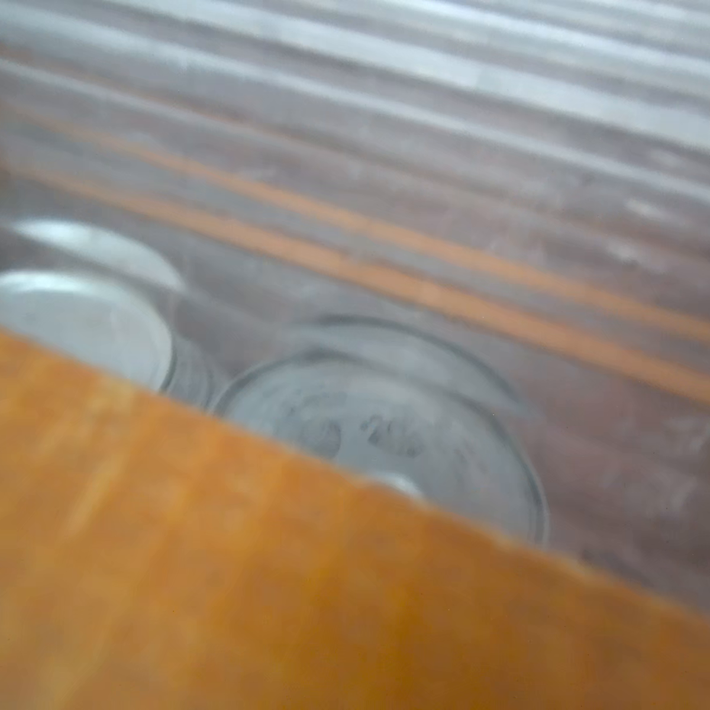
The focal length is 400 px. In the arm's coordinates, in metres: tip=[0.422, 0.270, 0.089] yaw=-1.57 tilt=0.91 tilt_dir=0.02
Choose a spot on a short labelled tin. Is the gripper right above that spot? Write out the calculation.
Short labelled tin: at (409, 435)
Spot straight below the gripper: (387, 576)
Error right in the image ≈ 0.010 m
Error up in the image ≈ 0.055 m
Image right, in the arm's axes = (cos(yaw), sin(yaw)) = (cos(-1.57), sin(-1.57)) = (0.001, -1.000)
Image up, in the arm's axes = (-sin(yaw), cos(yaw)) = (1.000, 0.001)
Move = error right × image right + error up × image up = 0.010 × (0.001, -1.000) + 0.055 × (1.000, 0.001) = (0.055, -0.010) m
Target = tip + move = (0.422, 0.270) + (0.055, -0.010) = (0.477, 0.260) m
Distance to move = √(0.055² + (-0.010)²) = 0.056 m
Lined up (within 0.02 m)? 0.056 ≥ 0.02, so no
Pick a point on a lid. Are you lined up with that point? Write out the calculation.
Lid: at (93, 242)
Spot straight below the gripper: (387, 576)
Error right in the image ≈ -0.169 m
Error up in the image ≈ 0.157 m
Image right, in the arm's axes = (cos(yaw), sin(yaw)) = (cos(-1.57), sin(-1.57)) = (0.001, -1.000)
Image up, in the arm's axes = (-sin(yaw), cos(yaw)) = (1.000, 0.001)
Move = error right × image right + error up × image up = -0.169 × (0.001, -1.000) + 0.157 × (1.000, 0.001) = (0.157, 0.169) m
Target = tip + move = (0.422, 0.270) + (0.157, 0.169) = (0.579, 0.439) m
Distance to move = √(0.157² + 0.169²) = 0.231 m
Lined up (within 0.02 m)? 0.231 ≥ 0.02, so no
